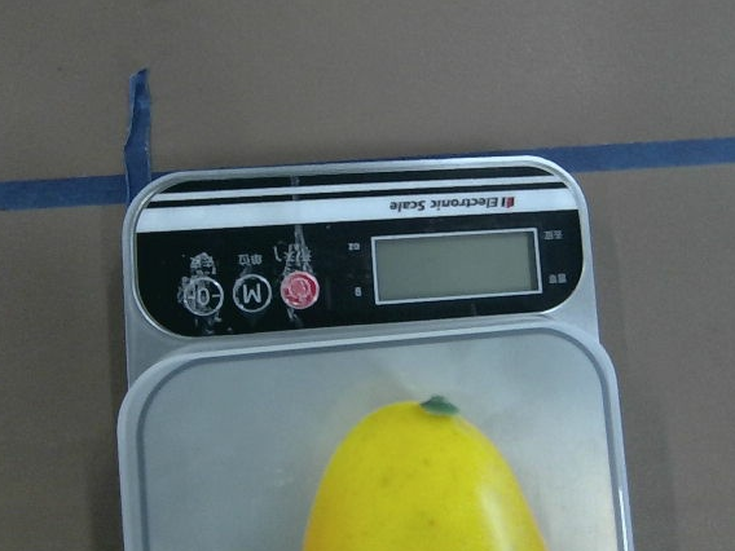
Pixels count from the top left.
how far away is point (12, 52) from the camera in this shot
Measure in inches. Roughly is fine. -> 8 in
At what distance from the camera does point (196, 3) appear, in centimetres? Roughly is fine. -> 21 cm
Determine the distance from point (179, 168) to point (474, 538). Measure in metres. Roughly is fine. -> 0.15 m
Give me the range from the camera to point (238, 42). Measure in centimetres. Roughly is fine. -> 21 cm
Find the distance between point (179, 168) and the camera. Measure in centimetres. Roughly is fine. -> 21 cm
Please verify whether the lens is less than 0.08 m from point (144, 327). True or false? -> False
